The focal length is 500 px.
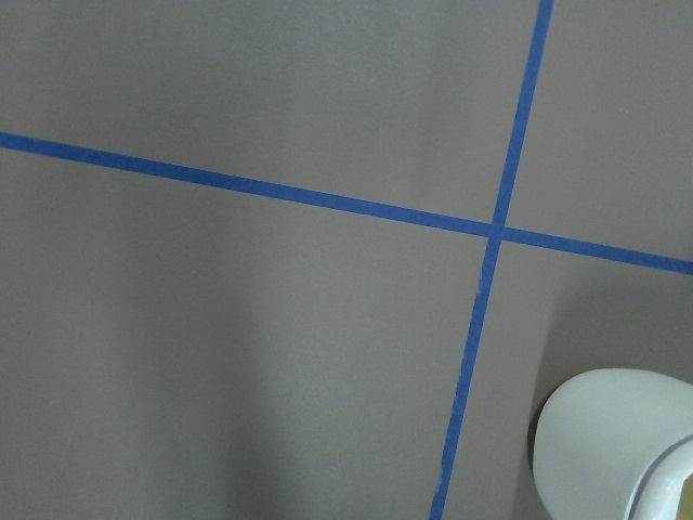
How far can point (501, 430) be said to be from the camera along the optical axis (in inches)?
15.08

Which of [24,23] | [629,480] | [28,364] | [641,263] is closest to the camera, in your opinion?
[629,480]

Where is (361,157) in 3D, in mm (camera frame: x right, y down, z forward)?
(9, -71, 352)

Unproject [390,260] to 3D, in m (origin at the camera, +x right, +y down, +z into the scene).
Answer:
(0.031, 0.002, 0.362)

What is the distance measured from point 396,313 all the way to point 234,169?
0.154 m

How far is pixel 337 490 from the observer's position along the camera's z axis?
0.377 meters

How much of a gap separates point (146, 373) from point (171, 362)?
19mm

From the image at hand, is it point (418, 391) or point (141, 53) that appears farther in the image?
point (418, 391)

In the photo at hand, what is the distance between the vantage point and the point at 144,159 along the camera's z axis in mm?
340

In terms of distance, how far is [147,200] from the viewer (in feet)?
1.127

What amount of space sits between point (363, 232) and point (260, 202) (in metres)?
0.076

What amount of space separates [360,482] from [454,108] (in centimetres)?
28.4

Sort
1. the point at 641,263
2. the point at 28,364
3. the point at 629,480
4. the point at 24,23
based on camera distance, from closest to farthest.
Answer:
the point at 629,480, the point at 24,23, the point at 28,364, the point at 641,263

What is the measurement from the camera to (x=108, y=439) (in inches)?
14.12

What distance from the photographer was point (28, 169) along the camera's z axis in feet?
1.100

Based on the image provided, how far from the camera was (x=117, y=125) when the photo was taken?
337 millimetres

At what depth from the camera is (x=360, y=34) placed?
343 millimetres

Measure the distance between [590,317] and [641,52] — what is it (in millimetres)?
197

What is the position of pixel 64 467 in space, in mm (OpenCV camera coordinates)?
(-203, 150, 358)

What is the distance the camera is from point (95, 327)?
0.350 meters

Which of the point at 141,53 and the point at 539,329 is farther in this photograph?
the point at 539,329

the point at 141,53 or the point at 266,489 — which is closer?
the point at 141,53

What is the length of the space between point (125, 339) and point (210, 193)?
0.392 feet
